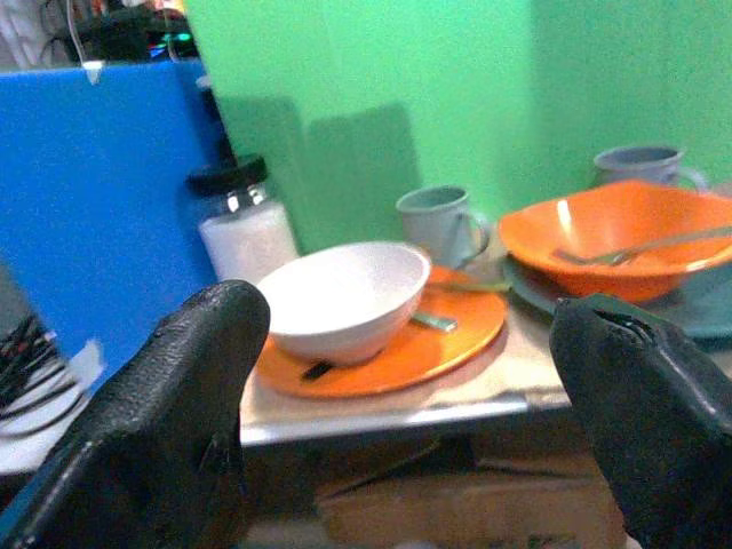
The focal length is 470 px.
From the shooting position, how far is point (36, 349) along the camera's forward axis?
504mm

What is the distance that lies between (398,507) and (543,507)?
15.5 centimetres

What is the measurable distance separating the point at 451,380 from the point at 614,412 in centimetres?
27.3

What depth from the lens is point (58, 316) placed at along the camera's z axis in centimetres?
36.6

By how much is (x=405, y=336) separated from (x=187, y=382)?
13.26 inches

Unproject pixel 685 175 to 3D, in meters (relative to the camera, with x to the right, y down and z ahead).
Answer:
(0.321, -0.102, 0.471)

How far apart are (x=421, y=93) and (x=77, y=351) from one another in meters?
0.44

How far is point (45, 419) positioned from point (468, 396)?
374mm

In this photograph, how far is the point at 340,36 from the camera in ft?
1.73

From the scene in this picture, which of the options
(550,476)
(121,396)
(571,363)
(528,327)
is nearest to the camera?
(121,396)

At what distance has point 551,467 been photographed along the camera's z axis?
483 mm

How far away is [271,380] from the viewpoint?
1.159 feet

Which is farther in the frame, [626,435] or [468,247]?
[468,247]

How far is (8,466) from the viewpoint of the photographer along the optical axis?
370mm

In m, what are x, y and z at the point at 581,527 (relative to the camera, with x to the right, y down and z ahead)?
(0.229, 0.274, 0.503)

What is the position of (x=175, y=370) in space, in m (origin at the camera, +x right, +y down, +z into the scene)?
(-0.028, 0.013, 0.066)

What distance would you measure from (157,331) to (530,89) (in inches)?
22.07

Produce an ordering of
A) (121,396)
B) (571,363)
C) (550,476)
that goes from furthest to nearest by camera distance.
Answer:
(550,476), (571,363), (121,396)

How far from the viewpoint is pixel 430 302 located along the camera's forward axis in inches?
17.54

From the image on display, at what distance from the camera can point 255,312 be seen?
98mm

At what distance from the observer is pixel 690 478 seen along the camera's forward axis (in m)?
0.06

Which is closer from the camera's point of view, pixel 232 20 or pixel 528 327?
pixel 528 327

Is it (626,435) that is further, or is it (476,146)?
(476,146)
